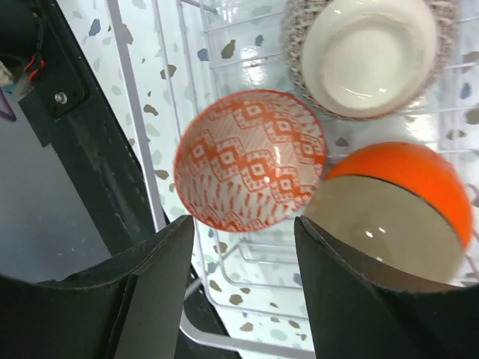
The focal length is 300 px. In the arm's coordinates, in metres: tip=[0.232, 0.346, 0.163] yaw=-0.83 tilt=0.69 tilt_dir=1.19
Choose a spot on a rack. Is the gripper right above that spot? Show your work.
Rack: pixel (444, 111)
Spot straight below the gripper: (290, 170)
Error right in the image ≈ 0.118 m
Error up in the image ≈ 0.052 m
Image right, in the arm's axes = (cos(yaw), sin(yaw)) = (cos(-0.83), sin(-0.83)) = (0.675, -0.738)
Image up, in the arm's axes = (-sin(yaw), cos(yaw)) = (0.738, 0.675)
Move = error right × image right + error up × image up = 0.118 × (0.675, -0.738) + 0.052 × (0.738, 0.675) = (0.118, -0.052) m
Goal = tip + move = (0.232, 0.346) + (0.118, -0.052) = (0.350, 0.294) m
Length of the move = √(0.118² + (-0.052)²) = 0.129 m
Lined up (within 0.02 m)? 0.129 ≥ 0.02, so no
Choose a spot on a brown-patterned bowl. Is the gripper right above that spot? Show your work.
Brown-patterned bowl: pixel (361, 57)
Spot straight below the gripper: (290, 170)
Error right in the image ≈ 0.050 m
Error up in the image ≈ 0.082 m
Image right, in the arm's axes = (cos(yaw), sin(yaw)) = (cos(-0.83), sin(-0.83)) = (0.675, -0.738)
Image up, in the arm's axes = (-sin(yaw), cos(yaw)) = (0.738, 0.675)
Move = error right × image right + error up × image up = 0.050 × (0.675, -0.738) + 0.082 × (0.738, 0.675) = (0.094, 0.018) m
Goal = tip + move = (0.232, 0.346) + (0.094, 0.018) = (0.326, 0.364) m
Length of the move = √(0.094² + 0.018²) = 0.096 m
Lined up (within 0.02 m)? 0.096 ≥ 0.02, so no
